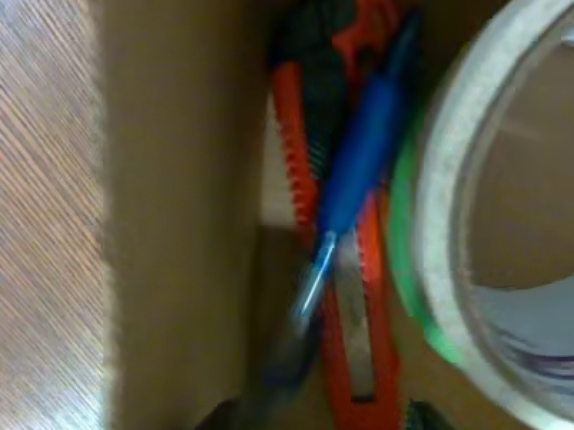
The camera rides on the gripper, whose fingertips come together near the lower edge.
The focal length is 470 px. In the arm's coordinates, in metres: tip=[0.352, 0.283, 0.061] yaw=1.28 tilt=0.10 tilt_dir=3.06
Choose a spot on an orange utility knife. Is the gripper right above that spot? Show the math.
Orange utility knife: at (361, 340)
Where the gripper would land: (332, 297)
Error right in the picture ≈ 0.010 m
Error up in the picture ≈ -0.016 m
Picture right, in the arm's axes = (cos(yaw), sin(yaw)) = (cos(1.28), sin(1.28)) = (0.287, 0.958)
Picture up, in the arm's axes = (-sin(yaw), cos(yaw)) = (-0.958, 0.287)
Move = error right · picture right + error up · picture up = 0.010 · (0.287, 0.958) + (-0.016) · (-0.958, 0.287) = (0.018, 0.005) m
Target = tip + move = (0.352, 0.283) + (0.018, 0.005) = (0.370, 0.288) m
Length of the move = √(0.018² + 0.005²) = 0.019 m
Lined up (within 0.02 m)? 0.019 < 0.02, so yes
